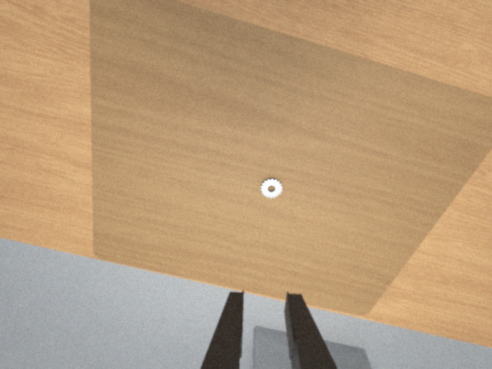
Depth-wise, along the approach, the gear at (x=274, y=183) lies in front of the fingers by 26cm.
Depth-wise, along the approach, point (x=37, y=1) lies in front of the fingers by 28cm.
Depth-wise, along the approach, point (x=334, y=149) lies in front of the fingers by 27cm.
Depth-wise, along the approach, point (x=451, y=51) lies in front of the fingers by 27cm.
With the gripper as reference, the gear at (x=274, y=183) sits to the right.
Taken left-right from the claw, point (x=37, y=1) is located 26cm to the left.
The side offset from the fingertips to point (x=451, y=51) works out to 23cm to the right.
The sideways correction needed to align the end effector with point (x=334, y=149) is 11cm to the right.
